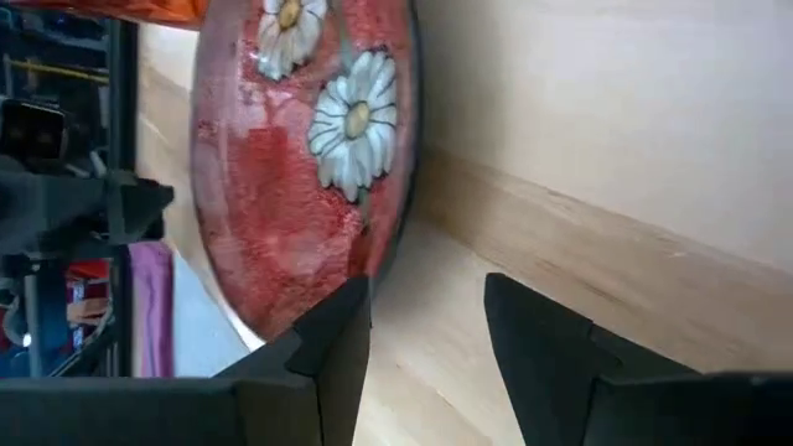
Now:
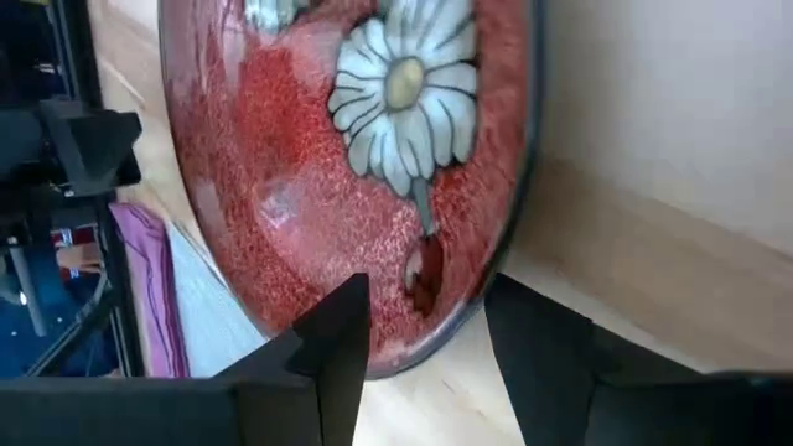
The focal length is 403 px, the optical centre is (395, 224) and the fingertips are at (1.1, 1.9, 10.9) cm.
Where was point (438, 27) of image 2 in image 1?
[378, 82]
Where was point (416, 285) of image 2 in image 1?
[352, 266]
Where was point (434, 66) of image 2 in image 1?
[375, 108]
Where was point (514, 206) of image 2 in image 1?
[409, 189]
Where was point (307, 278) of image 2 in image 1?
[283, 274]
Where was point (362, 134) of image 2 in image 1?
[328, 156]
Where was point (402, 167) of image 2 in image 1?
[352, 180]
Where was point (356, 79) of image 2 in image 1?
[327, 116]
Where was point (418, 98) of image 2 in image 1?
[365, 130]
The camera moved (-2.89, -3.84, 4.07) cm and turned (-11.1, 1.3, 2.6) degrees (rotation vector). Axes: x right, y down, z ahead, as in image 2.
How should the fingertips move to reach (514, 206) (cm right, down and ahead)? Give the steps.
Match in image 1: (409, 189)
Lens distortion: small
With the camera's turn undone = (409, 189) rotated by (11.1, -1.3, -2.6) degrees = (397, 108)
Parallax in x = 397 − 514 = -117 px
Pixels from centre = 397 − 395 = 2 px
Depth = (focal length × move right − pixels from centre × move ahead) / parallax = (403 × (-2.89) − 2 × 4.07) / (-117) = (-1164.67 − 8.14) / (-117) = -1172.81 / (-117) = 10.0 cm
Right of the camera = (x − centre x) × depth / focal length = (514 − 395) × 10.0 / 403 = 3.0 cm
Down from the camera = (y − centre y) × depth / focal length = (206 − 224) × 10.0 / 403 = -0.4 cm
Offset = (right, down, depth) − fingertips = (3.0, -0.4, 10.0) − (1.1, 1.9, 10.9) = (1.9, -2.3, -0.9) cm
Between the fingers? no
